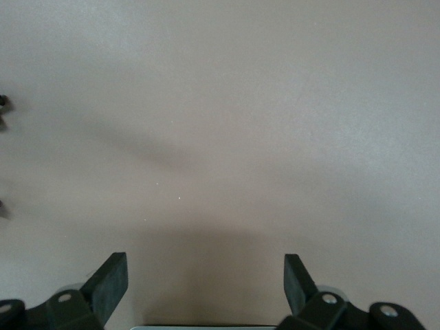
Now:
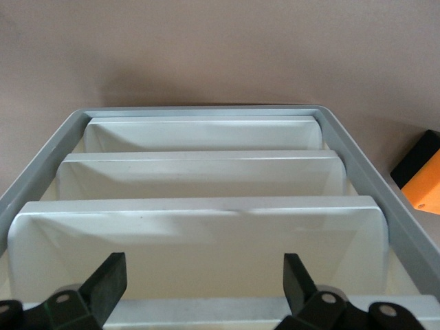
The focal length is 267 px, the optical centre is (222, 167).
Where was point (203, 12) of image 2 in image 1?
[226, 274]
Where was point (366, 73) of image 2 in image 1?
hidden
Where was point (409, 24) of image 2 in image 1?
[353, 283]
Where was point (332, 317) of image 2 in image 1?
on the gripper
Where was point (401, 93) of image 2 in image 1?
hidden
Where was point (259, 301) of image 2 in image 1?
out of view
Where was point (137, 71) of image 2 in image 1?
[177, 303]
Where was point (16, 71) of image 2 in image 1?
hidden
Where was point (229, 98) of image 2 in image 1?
[240, 320]
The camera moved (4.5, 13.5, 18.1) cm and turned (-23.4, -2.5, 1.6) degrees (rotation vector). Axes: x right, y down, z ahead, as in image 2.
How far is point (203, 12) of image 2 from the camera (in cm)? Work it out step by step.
In image 1: (226, 274)
Lens distortion: small
With the camera's turn undone = (226, 274) rotated by (23.4, 2.5, -1.6) degrees = (238, 159)
Parallax in y = 159 - 12 = 147 px
Pixels from centre = 159 - 167 = -8 px
Depth = (focal length * move down - pixels from centre * move ahead) / parallax = (267 * 13.5 - (-8) * 18.1) / 147 = (3604.5 - (-144.8)) / 147 = 3749.3 / 147 = 25.5 cm
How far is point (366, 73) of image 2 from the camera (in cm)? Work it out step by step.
In image 1: hidden, so can't triangulate
Depth: about 28.5 cm
